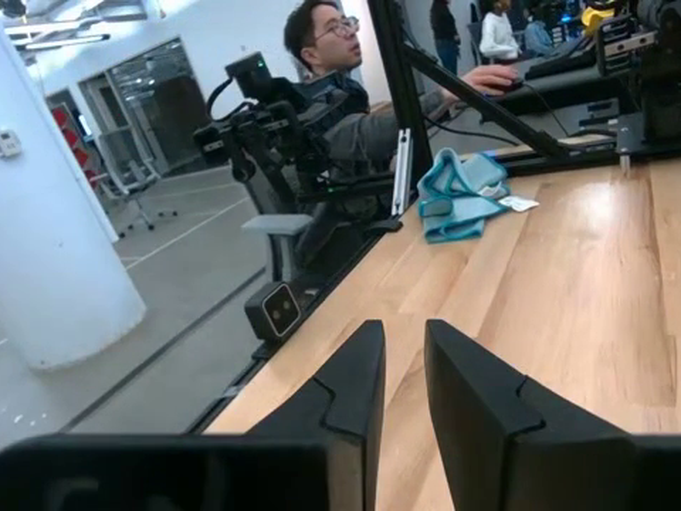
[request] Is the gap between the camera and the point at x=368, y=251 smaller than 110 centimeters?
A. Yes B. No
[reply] A. Yes
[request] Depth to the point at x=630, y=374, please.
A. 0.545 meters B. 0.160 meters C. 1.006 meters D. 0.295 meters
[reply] D. 0.295 meters
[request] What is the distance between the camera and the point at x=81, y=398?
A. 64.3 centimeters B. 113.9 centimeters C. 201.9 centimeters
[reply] C. 201.9 centimeters
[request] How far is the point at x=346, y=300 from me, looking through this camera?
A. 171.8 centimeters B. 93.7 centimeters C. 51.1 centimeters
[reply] C. 51.1 centimeters
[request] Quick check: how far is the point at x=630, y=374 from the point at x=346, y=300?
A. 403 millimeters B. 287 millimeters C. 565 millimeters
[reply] B. 287 millimeters
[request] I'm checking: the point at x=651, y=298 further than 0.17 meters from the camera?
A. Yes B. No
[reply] A. Yes
